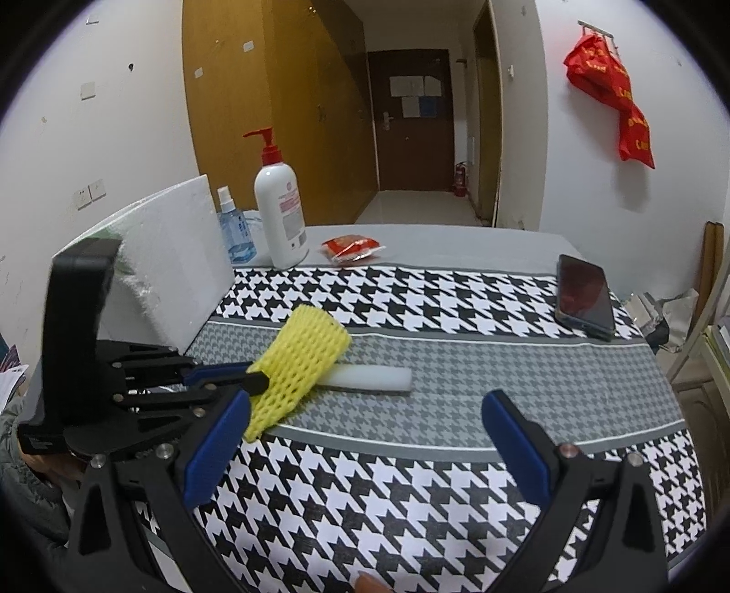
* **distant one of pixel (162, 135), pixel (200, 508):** Pixel (162, 135)
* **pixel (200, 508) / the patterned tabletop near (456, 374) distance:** 21.6 cm
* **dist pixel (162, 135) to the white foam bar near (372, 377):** 165.1 cm
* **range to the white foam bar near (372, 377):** 20.1 cm
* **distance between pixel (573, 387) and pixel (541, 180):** 117.7 cm
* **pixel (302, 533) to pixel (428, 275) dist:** 29.4 cm
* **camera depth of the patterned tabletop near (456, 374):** 20.8 cm
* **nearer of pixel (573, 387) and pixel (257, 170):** Pixel (573, 387)
